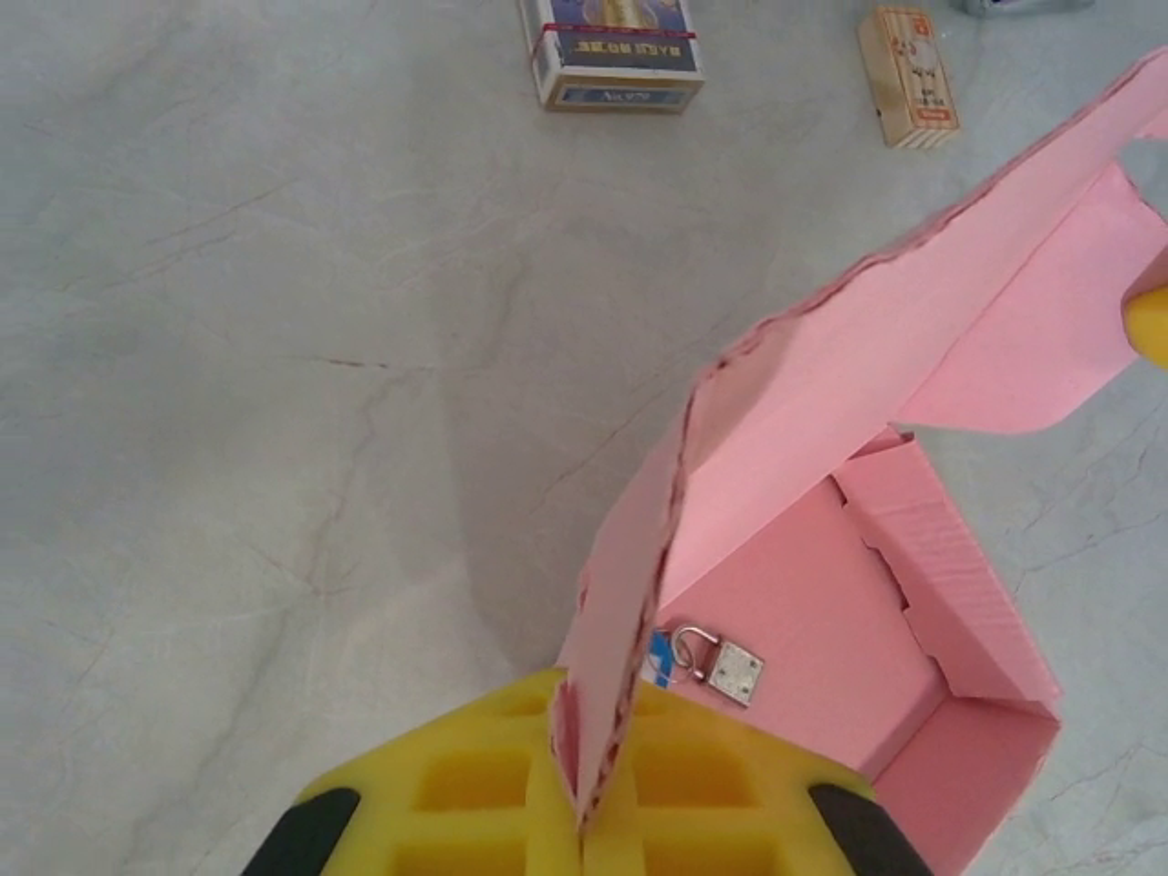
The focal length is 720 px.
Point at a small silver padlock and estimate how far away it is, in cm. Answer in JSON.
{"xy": [732, 670], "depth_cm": 23.2}
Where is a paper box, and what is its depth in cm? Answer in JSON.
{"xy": [789, 524], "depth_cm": 25.4}
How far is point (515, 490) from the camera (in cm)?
22.8
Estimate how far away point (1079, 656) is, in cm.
29.1
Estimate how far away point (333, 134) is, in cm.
23.1
